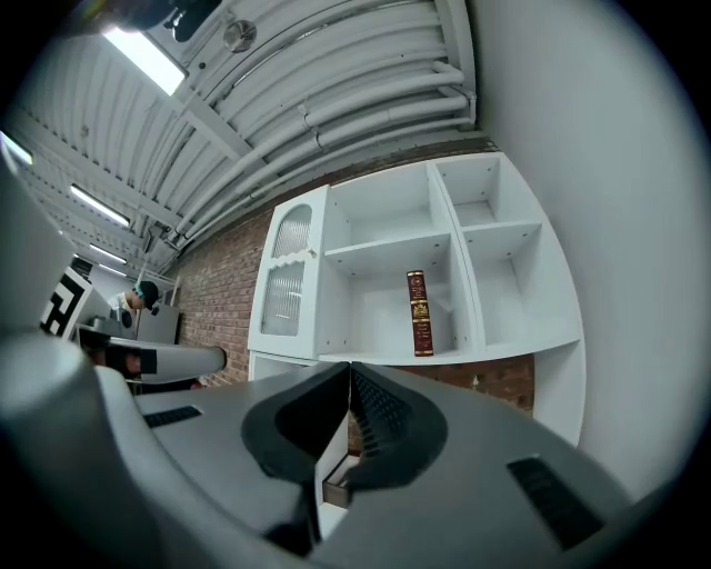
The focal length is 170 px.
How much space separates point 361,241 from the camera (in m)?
0.78

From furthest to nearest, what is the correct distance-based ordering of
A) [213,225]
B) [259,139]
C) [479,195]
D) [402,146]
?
[213,225], [259,139], [402,146], [479,195]

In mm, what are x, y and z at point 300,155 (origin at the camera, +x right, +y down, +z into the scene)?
(-380, -908, 1009)

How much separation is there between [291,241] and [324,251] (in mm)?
159

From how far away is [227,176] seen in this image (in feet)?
3.57

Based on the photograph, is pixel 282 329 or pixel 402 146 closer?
pixel 282 329

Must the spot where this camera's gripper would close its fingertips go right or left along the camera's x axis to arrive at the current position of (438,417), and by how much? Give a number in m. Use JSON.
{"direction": "right", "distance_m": 0.036}

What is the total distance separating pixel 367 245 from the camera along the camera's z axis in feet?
1.60

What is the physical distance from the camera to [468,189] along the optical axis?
572mm

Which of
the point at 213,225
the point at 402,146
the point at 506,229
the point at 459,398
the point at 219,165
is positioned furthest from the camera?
the point at 213,225

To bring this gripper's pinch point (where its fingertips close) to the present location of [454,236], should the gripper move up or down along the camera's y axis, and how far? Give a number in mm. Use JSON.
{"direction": "up", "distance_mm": 173}

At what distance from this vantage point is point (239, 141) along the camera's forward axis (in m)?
1.10

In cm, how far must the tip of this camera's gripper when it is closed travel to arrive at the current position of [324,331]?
40.1

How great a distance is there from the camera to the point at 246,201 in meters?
1.38

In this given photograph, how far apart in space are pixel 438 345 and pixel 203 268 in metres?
2.42

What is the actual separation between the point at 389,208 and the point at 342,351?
0.65 meters

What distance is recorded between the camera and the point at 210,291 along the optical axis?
4.537 ft

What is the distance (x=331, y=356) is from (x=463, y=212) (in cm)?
77.9

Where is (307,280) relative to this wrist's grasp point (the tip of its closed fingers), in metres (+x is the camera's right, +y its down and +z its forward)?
(-0.136, -0.056, 0.399)

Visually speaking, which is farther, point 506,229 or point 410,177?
point 410,177

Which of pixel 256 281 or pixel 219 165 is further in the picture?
pixel 219 165

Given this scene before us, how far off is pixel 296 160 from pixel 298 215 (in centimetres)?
78.2

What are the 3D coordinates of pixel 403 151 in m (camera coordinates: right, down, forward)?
(0.360, -0.931, 1.002)

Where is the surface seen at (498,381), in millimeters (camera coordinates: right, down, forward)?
(540, 374, 456)

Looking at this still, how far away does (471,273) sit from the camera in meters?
0.35

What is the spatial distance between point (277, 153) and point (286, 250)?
4.162ft

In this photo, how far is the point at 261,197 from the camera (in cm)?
146.6
